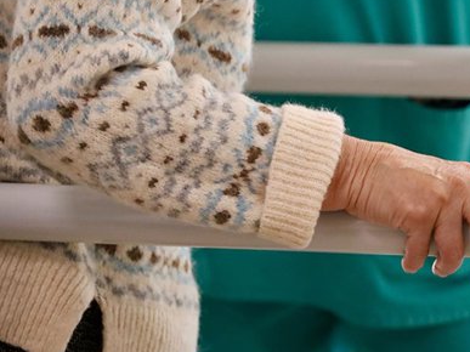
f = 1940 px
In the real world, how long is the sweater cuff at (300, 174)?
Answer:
Around 4 in, longest side.
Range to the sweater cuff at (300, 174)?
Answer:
50 in from the camera.
